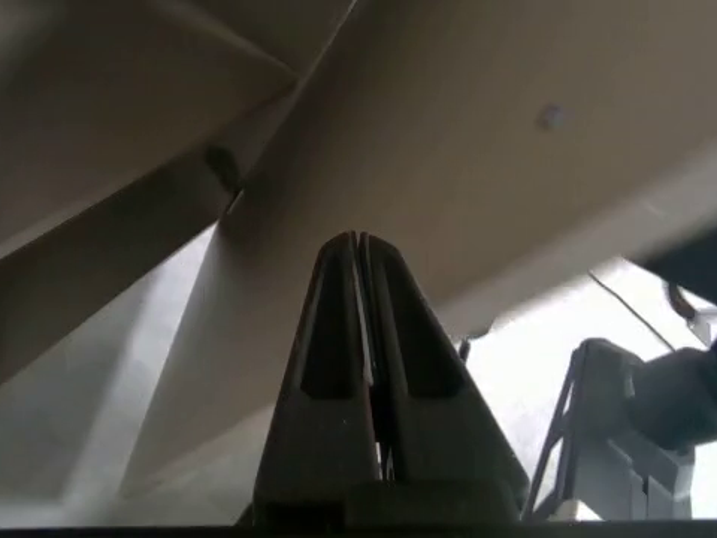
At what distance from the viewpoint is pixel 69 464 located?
0.578 metres

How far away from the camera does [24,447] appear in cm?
55.7

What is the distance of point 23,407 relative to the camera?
1.887ft

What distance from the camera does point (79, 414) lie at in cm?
60.9

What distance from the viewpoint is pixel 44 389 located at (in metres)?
0.598

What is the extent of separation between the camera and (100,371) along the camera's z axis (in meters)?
0.647

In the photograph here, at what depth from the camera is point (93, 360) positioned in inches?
25.48
